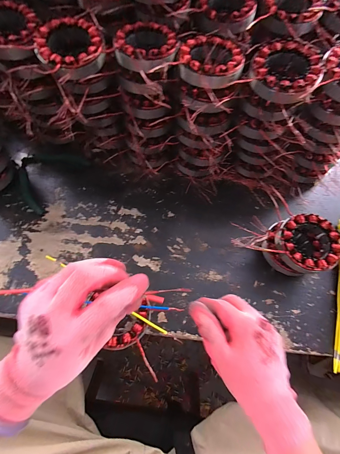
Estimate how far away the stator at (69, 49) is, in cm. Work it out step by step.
Edges: (33, 48), (105, 49)
Physical size ≈ 9.6 cm
Size in the image = √((105 - 33)² + (49 - 48)²) = 72 px
Focal length ≈ 240 px
Depth = focal length × physical size / size in the image = 240 × 9.6 / 72 = 32.0 cm
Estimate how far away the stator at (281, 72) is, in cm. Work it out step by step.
Edges: (249, 70), (323, 70)
Physical size ≈ 9.8 cm
Size in the image = 323 - 249 = 74 px
Depth = focal length × physical size / size in the image = 240 × 9.8 / 74 = 31.8 cm
